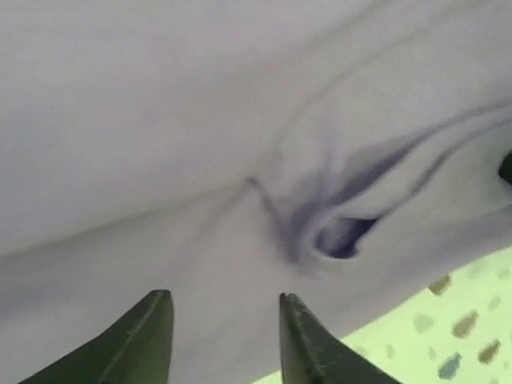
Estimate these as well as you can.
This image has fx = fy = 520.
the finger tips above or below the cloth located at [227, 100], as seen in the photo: below
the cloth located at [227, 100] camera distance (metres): 0.219
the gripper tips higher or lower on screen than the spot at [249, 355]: higher
